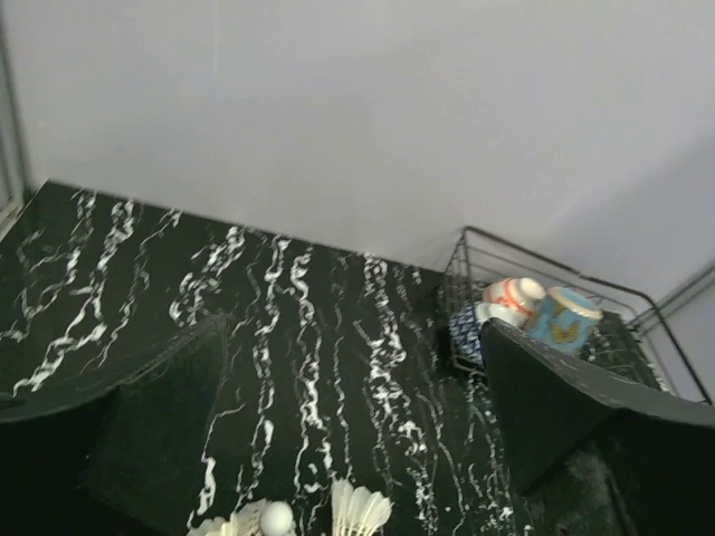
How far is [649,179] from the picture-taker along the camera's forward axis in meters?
0.693

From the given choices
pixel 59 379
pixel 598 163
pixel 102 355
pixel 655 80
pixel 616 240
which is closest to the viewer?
pixel 59 379

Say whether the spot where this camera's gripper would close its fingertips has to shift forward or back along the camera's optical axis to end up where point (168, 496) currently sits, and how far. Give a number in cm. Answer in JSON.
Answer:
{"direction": "back", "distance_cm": 4.6}

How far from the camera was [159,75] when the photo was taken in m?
0.530

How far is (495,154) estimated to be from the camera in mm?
642

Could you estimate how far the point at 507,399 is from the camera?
0.400ft

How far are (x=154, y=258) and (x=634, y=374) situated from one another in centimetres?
86.1

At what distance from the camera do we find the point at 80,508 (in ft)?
0.235

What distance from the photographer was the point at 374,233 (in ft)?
2.422

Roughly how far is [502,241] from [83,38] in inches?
26.06

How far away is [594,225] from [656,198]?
10.2cm

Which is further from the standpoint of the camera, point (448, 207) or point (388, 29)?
point (448, 207)

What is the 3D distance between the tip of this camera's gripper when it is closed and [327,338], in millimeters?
467

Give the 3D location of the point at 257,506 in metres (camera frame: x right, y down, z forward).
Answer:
(-0.096, 0.221, 0.407)

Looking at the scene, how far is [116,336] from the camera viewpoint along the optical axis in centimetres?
49.8

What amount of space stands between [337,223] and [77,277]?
373 mm

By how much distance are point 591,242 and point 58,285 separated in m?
0.831

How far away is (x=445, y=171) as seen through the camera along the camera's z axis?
0.657m

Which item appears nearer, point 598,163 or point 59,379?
point 59,379

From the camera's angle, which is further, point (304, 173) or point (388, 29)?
point (304, 173)

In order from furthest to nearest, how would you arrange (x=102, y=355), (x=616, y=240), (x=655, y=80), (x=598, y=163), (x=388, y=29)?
(x=616, y=240), (x=598, y=163), (x=655, y=80), (x=388, y=29), (x=102, y=355)

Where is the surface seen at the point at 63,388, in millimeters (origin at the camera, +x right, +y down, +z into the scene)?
(-59, 23, 86)

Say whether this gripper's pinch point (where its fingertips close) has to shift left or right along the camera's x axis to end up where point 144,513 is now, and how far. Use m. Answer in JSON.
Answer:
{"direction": "left", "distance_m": 0.044}

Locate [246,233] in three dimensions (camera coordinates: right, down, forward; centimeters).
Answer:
(-18.0, -6.1, 69.4)

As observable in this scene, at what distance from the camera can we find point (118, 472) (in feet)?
0.269

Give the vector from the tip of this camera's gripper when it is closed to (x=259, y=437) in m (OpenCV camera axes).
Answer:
(-0.108, 0.163, 0.329)

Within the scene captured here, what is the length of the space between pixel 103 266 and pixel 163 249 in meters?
0.081
